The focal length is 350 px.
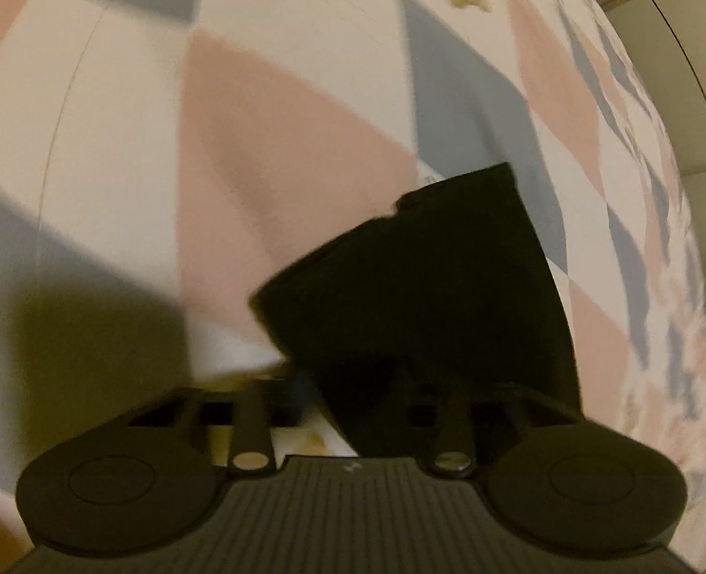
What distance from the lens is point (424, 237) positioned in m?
0.159

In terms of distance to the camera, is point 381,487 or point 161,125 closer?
point 381,487

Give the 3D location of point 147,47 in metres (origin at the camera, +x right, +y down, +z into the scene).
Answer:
(-0.104, -0.120, 0.116)

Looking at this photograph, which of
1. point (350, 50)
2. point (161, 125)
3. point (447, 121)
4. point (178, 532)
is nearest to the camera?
point (178, 532)

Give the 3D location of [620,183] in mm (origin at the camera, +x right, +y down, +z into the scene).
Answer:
(320, -122, 301)

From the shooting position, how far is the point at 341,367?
140mm

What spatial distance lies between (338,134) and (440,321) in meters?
0.103

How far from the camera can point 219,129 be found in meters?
0.133

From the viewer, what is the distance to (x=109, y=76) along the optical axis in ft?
0.356

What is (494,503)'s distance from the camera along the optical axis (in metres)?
0.048

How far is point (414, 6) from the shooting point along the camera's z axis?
0.579 feet

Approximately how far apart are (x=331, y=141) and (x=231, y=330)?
9.8 centimetres

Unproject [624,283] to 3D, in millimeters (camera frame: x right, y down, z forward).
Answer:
(287, -2, 277)

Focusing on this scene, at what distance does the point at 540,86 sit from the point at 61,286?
36.1 centimetres

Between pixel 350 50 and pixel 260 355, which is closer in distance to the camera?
pixel 260 355

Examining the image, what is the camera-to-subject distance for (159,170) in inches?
4.81

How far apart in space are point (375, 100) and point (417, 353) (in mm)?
133

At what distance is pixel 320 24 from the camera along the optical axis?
15.1 cm

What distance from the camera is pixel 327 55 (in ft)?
0.504

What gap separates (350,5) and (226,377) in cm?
21.7

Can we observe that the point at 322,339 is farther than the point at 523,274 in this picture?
No

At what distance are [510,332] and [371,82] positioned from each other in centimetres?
15.7

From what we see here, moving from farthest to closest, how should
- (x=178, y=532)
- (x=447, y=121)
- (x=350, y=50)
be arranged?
(x=447, y=121) > (x=350, y=50) > (x=178, y=532)
